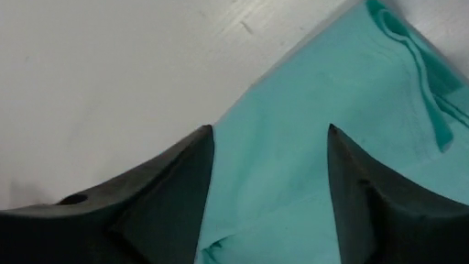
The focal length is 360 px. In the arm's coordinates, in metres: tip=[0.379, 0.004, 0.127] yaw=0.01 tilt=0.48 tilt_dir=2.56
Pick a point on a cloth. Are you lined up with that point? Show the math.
Cloth: pixel (367, 78)
Where the gripper would land: (338, 35)
Error right in the picture ~ 0.021 m
Error up in the picture ~ -0.033 m
Picture right, in the arm's axes = (cos(yaw), sin(yaw)) = (cos(0.01), sin(0.01)) = (1.000, 0.010)
Picture up, in the arm's axes = (-sin(yaw), cos(yaw)) = (-0.010, 1.000)
Move = error right * picture right + error up * picture up = 0.021 * (1.000, 0.010) + (-0.033) * (-0.010, 1.000) = (0.021, -0.033) m
New position = tip + move = (0.379, 0.004) + (0.021, -0.033) = (0.400, -0.029) m
Distance to move = sqrt(0.021**2 + (-0.033)**2) = 0.039 m
Lined up (within 0.02 m)? 0.039 >= 0.02, so no
